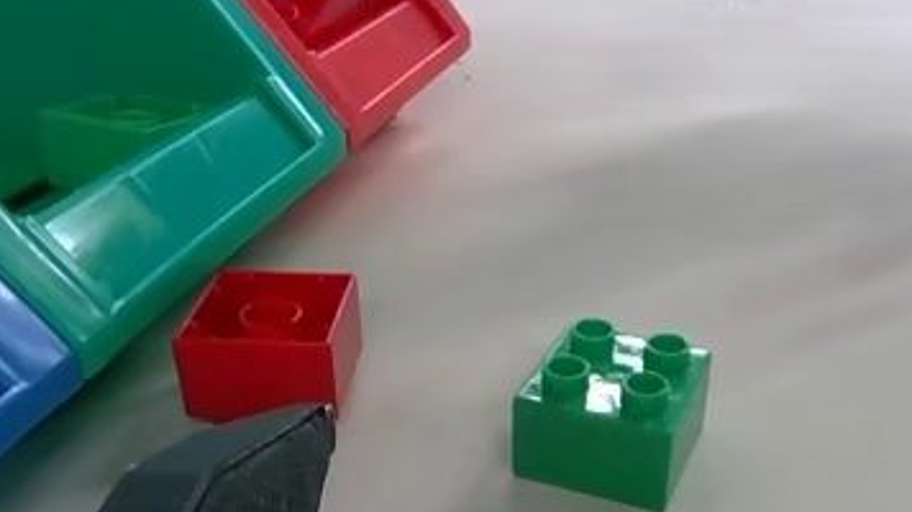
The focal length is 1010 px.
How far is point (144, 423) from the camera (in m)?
0.215
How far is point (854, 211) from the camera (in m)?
0.330
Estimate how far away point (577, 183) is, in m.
0.342
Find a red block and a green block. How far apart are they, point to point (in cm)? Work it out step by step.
Red block: pixel (270, 339), depth ≈ 20.5 cm
Green block: pixel (610, 410), depth ≈ 19.6 cm
Gap across the image ≈ 7.1 cm
Depth gap = 20.5 - 19.6 = 0.9 cm
Distance = √(gap across the image² + depth gap²) = √(7.1² + 0.9²) = 7.2 cm
